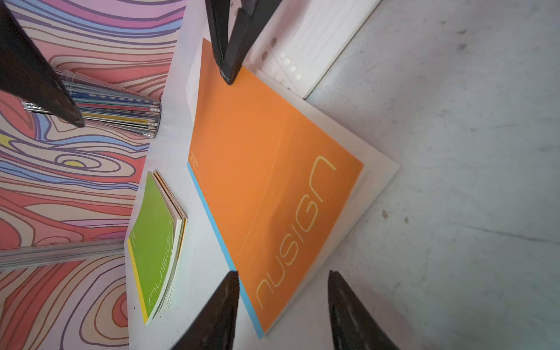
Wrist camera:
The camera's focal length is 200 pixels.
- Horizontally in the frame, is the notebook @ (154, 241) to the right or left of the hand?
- left
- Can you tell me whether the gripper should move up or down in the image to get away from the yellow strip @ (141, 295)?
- up
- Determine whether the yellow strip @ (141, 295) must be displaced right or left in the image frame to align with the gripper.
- right
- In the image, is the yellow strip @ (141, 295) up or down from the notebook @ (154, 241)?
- down
